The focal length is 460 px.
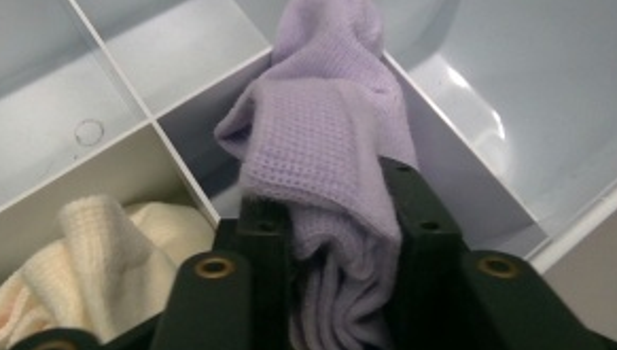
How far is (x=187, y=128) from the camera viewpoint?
0.125 metres

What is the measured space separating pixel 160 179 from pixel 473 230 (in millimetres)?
92

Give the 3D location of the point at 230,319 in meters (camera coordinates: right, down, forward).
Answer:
(-0.010, 0.018, 0.059)

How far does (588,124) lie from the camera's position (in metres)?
0.146

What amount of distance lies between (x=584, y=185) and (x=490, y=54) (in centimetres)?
7.3

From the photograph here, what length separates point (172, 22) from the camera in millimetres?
186

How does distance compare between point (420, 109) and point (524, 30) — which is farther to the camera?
point (524, 30)

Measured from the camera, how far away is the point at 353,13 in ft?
0.325

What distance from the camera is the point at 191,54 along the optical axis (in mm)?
181

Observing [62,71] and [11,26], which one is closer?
[11,26]

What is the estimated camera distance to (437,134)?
11.9cm

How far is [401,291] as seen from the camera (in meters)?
0.078

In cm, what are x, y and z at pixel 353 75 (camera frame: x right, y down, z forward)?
(1.0, -2.2, 10.0)

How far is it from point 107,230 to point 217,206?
0.262 ft

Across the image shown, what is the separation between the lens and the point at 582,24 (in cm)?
13.7

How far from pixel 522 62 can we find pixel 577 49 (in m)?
0.021

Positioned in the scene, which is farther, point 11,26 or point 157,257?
point 11,26

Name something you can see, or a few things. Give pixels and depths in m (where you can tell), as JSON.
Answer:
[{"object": "stowed cream sock", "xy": [90, 270], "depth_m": 0.075}, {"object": "purple sock", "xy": [329, 143]}]
